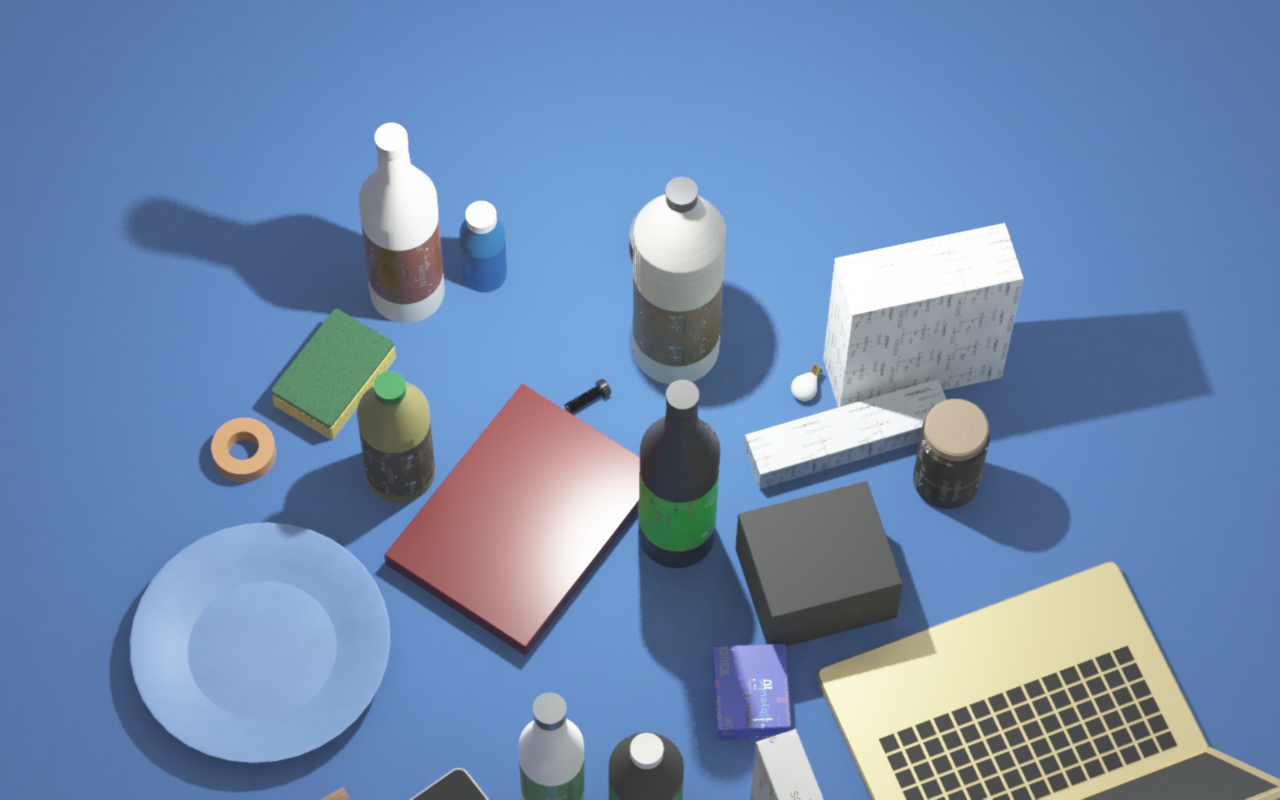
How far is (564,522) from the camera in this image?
339.5 centimetres

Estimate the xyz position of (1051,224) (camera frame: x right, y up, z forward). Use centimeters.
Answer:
(42.5, 18.1, 358.0)

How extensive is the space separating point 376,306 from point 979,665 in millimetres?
713

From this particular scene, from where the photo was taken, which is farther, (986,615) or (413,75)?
(413,75)

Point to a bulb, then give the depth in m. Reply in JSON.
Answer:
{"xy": [806, 384], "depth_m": 3.465}

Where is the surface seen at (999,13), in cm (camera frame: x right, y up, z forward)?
(38.3, 41.2, 369.7)

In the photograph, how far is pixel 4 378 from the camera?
11.446 feet

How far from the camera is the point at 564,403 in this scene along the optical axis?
348.1 centimetres

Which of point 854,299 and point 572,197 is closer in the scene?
point 854,299

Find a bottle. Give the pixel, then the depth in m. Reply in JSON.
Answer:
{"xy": [396, 439], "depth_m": 3.311}

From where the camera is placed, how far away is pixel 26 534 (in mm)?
3411

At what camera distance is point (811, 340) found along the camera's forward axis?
3516 mm

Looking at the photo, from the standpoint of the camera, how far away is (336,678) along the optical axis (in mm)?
3337

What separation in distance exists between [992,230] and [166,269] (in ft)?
2.791

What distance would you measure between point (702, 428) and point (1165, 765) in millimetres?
552

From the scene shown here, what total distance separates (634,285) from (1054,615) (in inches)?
20.44

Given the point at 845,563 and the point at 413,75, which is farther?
the point at 413,75

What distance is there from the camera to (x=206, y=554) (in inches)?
133.14

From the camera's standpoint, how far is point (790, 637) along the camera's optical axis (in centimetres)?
334.4
